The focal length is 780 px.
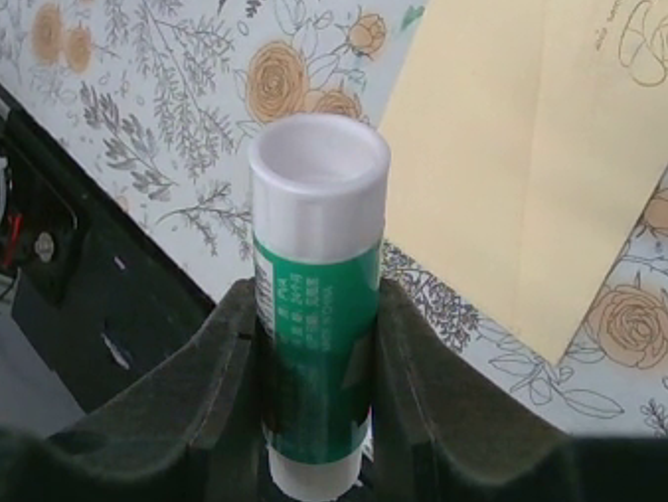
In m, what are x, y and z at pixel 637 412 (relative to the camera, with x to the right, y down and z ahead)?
(0.098, 0.052, 0.255)

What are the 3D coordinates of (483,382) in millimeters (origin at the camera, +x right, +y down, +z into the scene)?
(18, 16, 97)

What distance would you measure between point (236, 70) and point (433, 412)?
30.7 centimetres

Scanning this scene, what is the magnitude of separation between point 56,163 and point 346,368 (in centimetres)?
41.5

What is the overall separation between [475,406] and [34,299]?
0.48 metres

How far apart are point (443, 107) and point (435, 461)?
0.23 m

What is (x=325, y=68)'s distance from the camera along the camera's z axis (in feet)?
1.09

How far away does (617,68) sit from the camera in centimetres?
24.5

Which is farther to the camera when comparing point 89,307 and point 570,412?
point 89,307

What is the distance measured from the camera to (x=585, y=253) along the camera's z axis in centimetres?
25.9

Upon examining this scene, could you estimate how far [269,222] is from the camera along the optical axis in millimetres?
106

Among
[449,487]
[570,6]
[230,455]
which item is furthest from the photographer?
[570,6]

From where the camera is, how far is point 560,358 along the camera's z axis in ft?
0.89

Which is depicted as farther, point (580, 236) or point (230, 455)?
point (580, 236)

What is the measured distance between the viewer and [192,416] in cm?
8.4

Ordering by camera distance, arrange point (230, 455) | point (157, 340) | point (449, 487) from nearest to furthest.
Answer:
1. point (449, 487)
2. point (230, 455)
3. point (157, 340)

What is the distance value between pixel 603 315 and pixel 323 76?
0.15 m

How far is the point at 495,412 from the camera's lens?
0.286 feet

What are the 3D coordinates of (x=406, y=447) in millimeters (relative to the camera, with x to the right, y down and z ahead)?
(8, 22, 89)

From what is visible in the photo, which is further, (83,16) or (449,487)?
(83,16)

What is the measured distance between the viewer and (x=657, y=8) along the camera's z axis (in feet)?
0.77

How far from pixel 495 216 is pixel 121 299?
0.25 metres

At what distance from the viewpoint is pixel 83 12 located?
0.46 m
